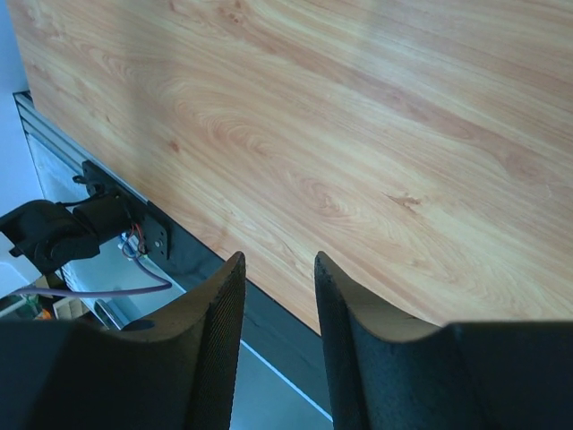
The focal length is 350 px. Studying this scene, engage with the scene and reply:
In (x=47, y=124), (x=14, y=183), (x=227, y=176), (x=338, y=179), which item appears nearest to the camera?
(x=338, y=179)

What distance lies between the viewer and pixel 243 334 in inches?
18.94

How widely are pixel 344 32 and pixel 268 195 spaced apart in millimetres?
160

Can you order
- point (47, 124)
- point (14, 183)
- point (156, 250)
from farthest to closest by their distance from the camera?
point (14, 183) → point (47, 124) → point (156, 250)

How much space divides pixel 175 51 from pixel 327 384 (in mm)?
399

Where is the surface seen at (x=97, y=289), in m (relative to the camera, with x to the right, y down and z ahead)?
(-0.457, 0.188, 0.847)

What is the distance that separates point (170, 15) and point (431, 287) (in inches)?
12.69

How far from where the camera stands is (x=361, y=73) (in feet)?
0.752

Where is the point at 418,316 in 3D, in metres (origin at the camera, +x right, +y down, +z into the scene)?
(0.115, 0.087, 0.291)

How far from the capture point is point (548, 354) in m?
0.032

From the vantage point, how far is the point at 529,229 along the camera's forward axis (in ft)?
0.688

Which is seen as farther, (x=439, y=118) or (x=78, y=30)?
(x=78, y=30)

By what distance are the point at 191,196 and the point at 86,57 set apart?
215mm

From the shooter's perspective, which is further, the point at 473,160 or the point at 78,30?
the point at 78,30

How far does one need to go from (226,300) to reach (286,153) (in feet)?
0.709

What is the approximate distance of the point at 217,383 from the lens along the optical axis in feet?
0.276

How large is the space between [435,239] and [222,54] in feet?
0.746

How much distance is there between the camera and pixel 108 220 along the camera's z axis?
1.568ft

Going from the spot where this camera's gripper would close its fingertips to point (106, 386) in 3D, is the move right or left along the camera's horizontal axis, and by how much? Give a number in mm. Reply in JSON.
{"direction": "left", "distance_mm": 19}

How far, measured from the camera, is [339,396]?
0.086 metres

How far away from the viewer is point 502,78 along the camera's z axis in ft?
0.606

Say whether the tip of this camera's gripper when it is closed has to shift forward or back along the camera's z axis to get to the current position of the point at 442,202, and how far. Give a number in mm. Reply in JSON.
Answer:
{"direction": "forward", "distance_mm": 86}

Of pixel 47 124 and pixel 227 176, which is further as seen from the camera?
pixel 47 124

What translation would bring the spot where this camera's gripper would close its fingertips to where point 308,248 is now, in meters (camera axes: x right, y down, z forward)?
(0.026, 0.014, 0.186)

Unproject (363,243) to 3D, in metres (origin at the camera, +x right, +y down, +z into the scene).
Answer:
(0.068, 0.025, 0.292)

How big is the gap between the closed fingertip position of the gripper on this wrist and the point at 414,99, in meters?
0.142

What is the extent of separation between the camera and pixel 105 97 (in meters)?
0.435
